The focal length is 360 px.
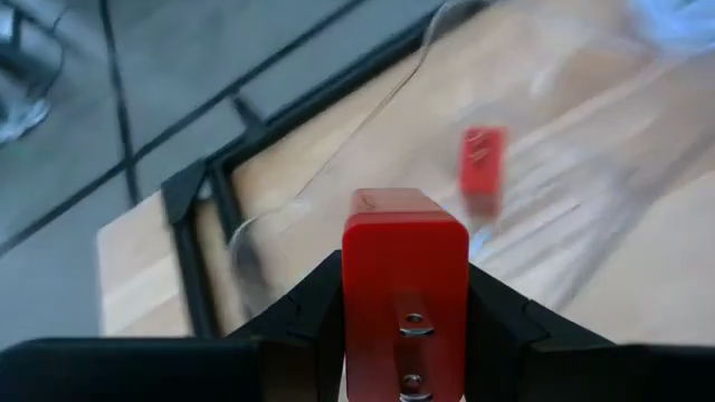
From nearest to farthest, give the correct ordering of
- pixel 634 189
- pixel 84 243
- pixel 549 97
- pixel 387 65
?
pixel 634 189
pixel 549 97
pixel 387 65
pixel 84 243

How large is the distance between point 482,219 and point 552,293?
73mm

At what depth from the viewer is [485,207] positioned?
0.896 feet

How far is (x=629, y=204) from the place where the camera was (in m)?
0.261

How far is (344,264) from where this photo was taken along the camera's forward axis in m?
0.078

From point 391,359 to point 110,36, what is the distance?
2.756 meters

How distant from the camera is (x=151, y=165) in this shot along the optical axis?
5.199 ft

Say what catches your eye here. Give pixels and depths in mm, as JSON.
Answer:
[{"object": "red block", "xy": [482, 168], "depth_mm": 245}]

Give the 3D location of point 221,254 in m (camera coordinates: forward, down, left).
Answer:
(0.349, 0.048, 0.135)

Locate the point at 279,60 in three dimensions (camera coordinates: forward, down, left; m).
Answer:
(1.527, -0.611, 0.343)

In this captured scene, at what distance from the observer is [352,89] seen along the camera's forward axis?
0.381m

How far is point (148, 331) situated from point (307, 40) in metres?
1.485

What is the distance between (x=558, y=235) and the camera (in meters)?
0.269

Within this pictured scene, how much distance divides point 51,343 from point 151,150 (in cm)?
188.5

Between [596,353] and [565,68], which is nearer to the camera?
[596,353]

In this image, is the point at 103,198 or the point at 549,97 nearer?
the point at 549,97

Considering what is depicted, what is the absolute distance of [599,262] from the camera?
254mm

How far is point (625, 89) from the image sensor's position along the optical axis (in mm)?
292
